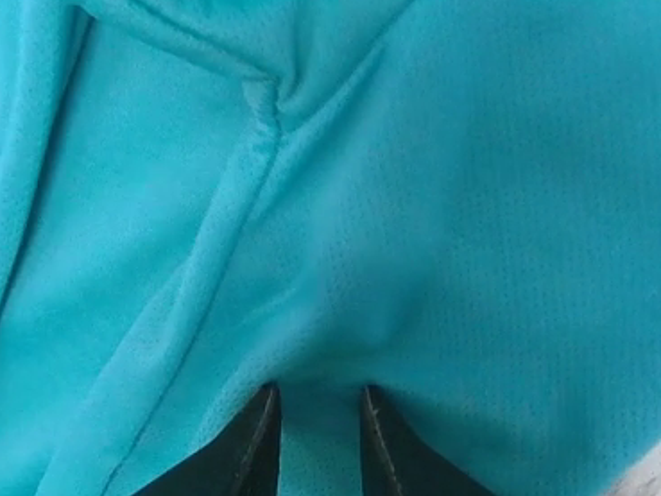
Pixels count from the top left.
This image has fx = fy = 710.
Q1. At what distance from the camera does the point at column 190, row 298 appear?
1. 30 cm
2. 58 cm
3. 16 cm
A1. 3

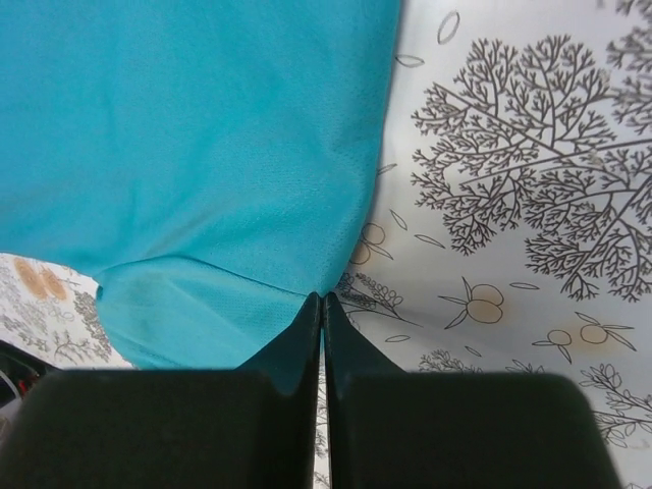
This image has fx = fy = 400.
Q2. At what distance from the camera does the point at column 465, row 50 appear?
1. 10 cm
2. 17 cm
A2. 1

